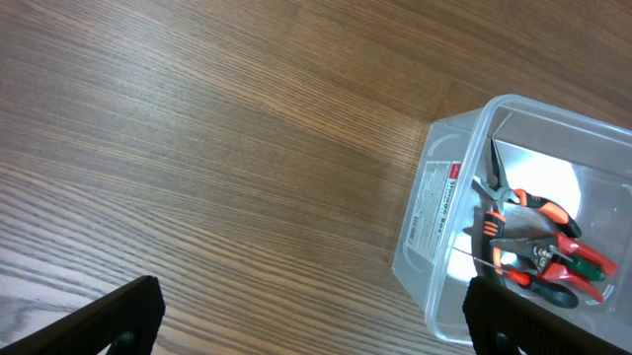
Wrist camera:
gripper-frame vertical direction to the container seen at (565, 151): down
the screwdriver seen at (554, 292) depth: 33.5 cm
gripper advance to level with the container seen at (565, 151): 25.3 cm
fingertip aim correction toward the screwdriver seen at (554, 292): 25.2 cm right and 18.3 cm down
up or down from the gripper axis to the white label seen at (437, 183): down
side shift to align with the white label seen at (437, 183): 10.0 cm right
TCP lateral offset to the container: 27.0 cm right
